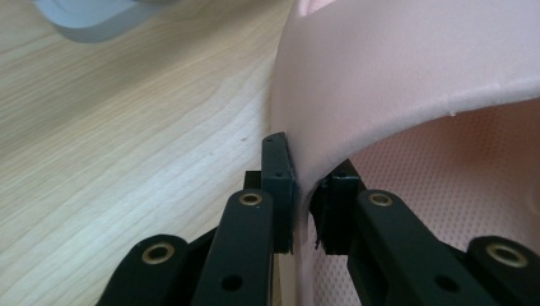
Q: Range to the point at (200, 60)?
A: about 16.5 cm
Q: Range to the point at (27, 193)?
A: about 13.2 cm
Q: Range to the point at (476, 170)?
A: about 16.1 cm
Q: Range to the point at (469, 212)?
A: about 14.5 cm
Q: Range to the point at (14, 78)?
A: about 14.8 cm
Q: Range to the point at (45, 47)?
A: about 15.5 cm
